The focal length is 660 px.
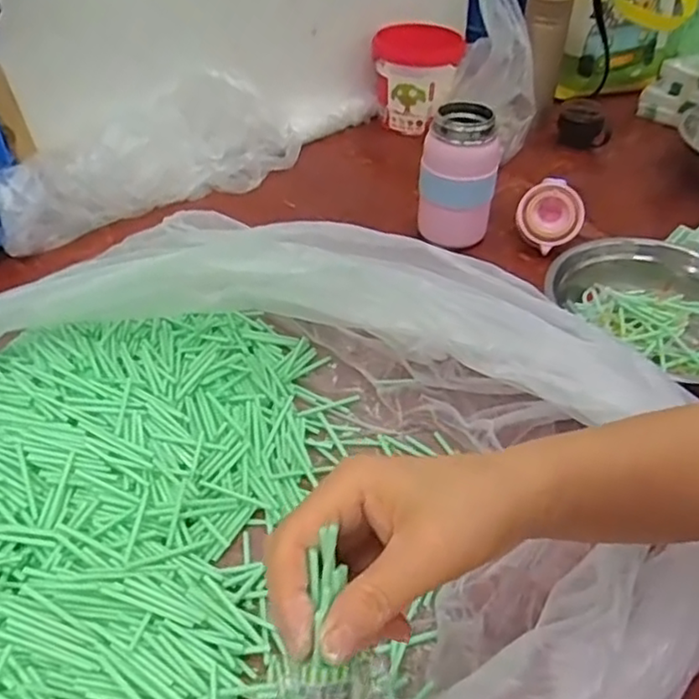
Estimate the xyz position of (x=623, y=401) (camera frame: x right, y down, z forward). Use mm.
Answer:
(209, 39, 504)

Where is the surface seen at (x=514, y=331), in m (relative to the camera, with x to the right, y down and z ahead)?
(0.131, -0.014, 0.524)

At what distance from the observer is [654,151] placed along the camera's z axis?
3.132ft

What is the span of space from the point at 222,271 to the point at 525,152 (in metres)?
0.62

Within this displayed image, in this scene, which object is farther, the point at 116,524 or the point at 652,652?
the point at 116,524

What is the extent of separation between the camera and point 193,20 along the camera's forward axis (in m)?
0.94

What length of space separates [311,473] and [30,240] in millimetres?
446

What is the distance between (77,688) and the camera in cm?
39.7

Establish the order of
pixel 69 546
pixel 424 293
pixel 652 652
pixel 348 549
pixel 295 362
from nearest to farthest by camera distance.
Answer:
pixel 348 549, pixel 652 652, pixel 69 546, pixel 424 293, pixel 295 362

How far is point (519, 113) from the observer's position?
0.94 meters

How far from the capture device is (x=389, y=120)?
3.298ft

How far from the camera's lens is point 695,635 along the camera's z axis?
1.319ft

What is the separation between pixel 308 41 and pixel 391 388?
0.61 m

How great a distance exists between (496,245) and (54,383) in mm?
505

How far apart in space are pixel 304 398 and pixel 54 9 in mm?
557

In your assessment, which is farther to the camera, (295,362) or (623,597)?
(295,362)

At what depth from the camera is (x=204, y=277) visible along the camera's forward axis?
0.55 meters

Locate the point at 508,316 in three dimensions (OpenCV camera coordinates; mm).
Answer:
(127, -27, 527)

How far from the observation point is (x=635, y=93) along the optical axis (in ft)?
3.96

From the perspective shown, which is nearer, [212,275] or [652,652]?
[652,652]

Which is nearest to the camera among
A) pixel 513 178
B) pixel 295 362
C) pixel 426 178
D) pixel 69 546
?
pixel 69 546

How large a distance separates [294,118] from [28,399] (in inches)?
23.25

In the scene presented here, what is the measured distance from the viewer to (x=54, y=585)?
0.42 metres
